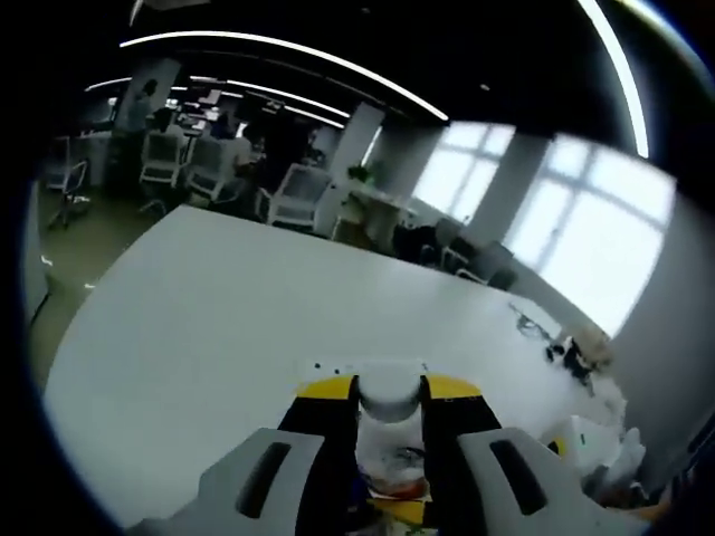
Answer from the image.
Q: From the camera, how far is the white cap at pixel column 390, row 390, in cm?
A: It's roughly 10.5 cm from the lens.
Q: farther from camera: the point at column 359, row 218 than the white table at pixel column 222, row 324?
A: Yes.
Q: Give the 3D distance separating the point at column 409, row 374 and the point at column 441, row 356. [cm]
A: Approximately 46.2 cm.
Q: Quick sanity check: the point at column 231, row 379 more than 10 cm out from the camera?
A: Yes.
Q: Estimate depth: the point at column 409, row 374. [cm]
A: I'd estimate 11.3 cm.
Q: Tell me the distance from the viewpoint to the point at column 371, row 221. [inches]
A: The depth is 156.2 in.
